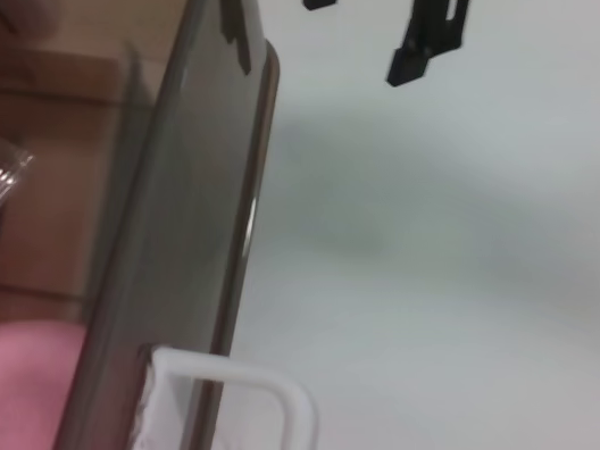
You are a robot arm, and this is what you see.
Can you tell how far the surface at <319, 58> is from the camera? Answer in centimeters. -> ~39.3 cm
Distance of the surface at <319, 58> relative to the surface at <432, 385>? Answer in centimeters. -> ~18.8 cm
Now find how far the surface at <551, 11> is from the surface at <567, 93>. Answer in centimeters. -> ~4.8 cm
What's the z-distance of the surface at <505, 384> from the camera? Answer in centimeters. -> ~35.5 cm
Tell me the distance from the camera to the surface at <432, 385>. Answer in centimeters. -> ~35.6 cm
How far away does the surface at <486, 125> sit from the point where this was shot? Answer in centimeters. -> ~38.0 cm
i need the depth for the surface at <567, 93>
Answer in centimeters. -> ~38.0 cm
